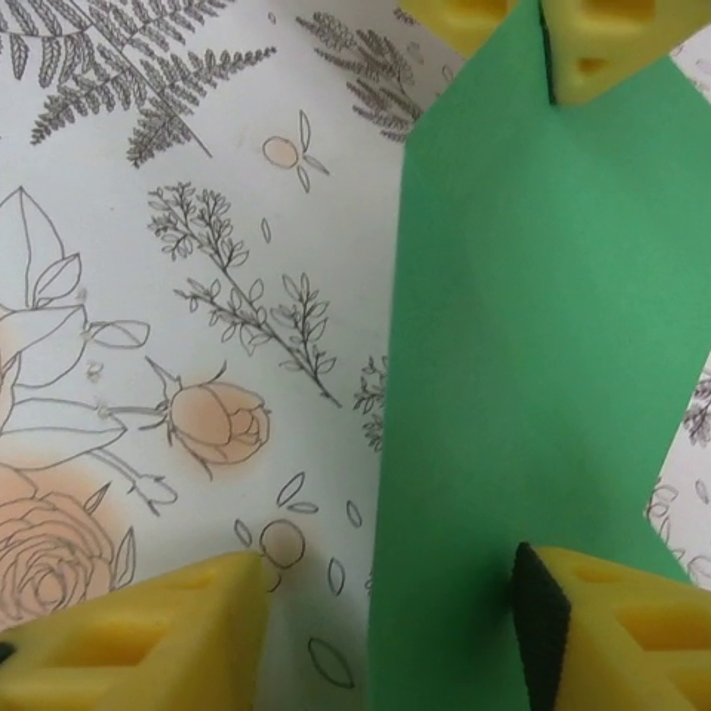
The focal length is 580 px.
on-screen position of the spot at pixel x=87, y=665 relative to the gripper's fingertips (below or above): Below
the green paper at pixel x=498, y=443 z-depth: 4.2in
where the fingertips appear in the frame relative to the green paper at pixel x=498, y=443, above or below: Below
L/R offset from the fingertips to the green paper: Right 0.8in
